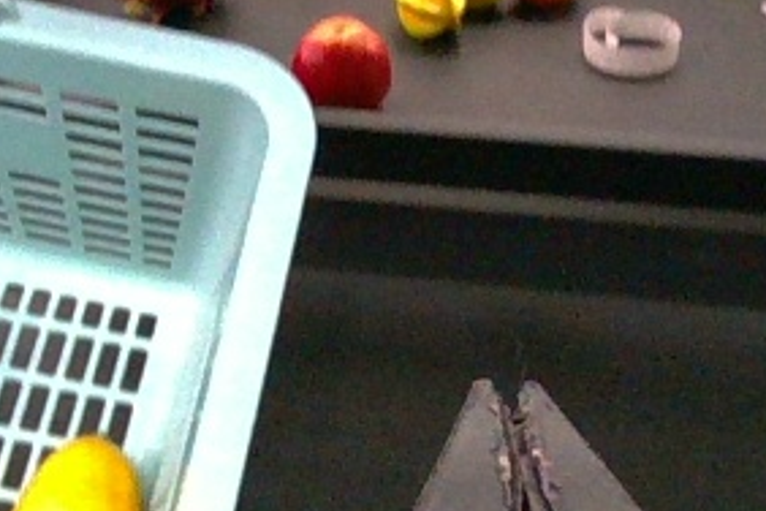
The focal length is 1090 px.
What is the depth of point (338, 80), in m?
0.993
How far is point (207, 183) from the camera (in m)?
0.472
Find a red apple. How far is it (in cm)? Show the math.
Location: (343, 66)
Opposite edges: (292, 62), (389, 62)
Size in the image = 389 - 292 = 97 px
True size ~ 9.0 cm
Depth = focal length * true size / size in the image = 1090 * 9.0 / 97 = 101.1 cm
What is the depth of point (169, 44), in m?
0.424
